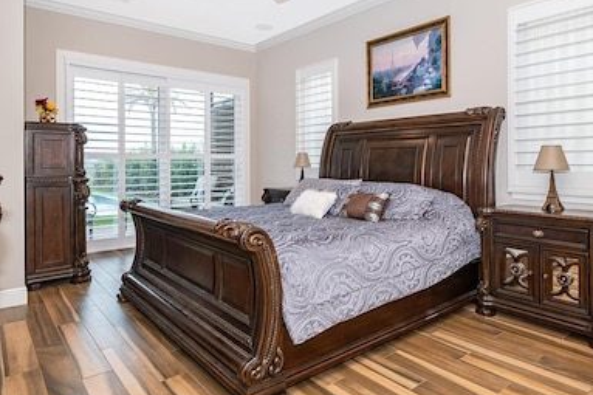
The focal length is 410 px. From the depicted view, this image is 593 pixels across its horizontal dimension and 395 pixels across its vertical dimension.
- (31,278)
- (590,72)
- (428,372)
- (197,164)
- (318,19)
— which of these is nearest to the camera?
(428,372)

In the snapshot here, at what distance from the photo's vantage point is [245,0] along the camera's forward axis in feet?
14.5

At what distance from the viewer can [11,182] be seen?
11.1 ft

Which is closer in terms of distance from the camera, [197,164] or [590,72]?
[590,72]

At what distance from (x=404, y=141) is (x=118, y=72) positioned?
369cm

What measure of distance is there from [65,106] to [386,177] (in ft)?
12.3

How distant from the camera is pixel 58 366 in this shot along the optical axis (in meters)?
2.53

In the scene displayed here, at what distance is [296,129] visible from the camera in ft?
18.4

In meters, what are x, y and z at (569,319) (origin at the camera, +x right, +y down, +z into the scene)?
(1.77, 0.78, 2.67)

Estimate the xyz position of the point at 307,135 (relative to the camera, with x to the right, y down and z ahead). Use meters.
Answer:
(0.16, -0.86, 5.45)

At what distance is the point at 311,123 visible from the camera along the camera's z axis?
5.35 metres

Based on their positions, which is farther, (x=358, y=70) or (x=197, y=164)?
(x=197, y=164)

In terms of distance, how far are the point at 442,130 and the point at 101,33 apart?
420 cm

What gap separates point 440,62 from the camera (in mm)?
3728

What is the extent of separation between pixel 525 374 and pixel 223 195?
185 inches

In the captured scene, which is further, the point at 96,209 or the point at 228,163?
the point at 228,163

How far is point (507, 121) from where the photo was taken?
330 centimetres

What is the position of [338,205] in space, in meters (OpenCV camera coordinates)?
(0.38, 0.05, 3.60)

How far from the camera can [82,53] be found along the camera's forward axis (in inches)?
191

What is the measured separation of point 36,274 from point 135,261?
1066 millimetres

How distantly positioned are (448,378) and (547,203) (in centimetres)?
142

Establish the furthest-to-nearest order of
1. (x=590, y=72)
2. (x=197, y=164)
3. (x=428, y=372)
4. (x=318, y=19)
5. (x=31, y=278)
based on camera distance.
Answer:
(x=197, y=164) → (x=318, y=19) → (x=31, y=278) → (x=590, y=72) → (x=428, y=372)

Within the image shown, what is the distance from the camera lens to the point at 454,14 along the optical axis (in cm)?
358
